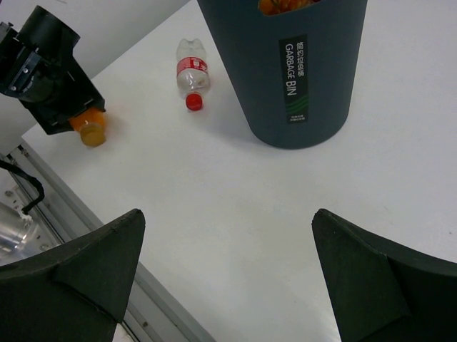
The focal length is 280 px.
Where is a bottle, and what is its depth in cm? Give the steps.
Position in the image: (193, 76)
Edge pixels: (177, 75), (207, 74)
Span in the image = sqrt((207 - 177)**2 + (75 - 74)**2) = 30 px
Physical span ~ 5.6 cm
Depth = focal length * physical span / span in the image = 280 * 5.6 / 30 = 52.3 cm
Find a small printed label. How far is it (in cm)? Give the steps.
Position in the image: (293, 48)
Edge pixels: (282, 79), (307, 78)
Span in the image = sqrt((307 - 282)**2 + (79 - 78)**2) = 25 px
Physical span ~ 2.5 cm
Depth = focal length * physical span / span in the image = 280 * 2.5 / 25 = 28.0 cm
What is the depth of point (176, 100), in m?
0.531
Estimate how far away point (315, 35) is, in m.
0.254
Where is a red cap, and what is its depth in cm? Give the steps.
Position in the image: (194, 101)
Edge pixels: (194, 92), (194, 110)
Span in the image = 110 - 92 = 18 px
Physical span ~ 3.0 cm
Depth = focal length * physical span / span in the image = 280 * 3.0 / 18 = 46.7 cm
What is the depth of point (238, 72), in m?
0.312
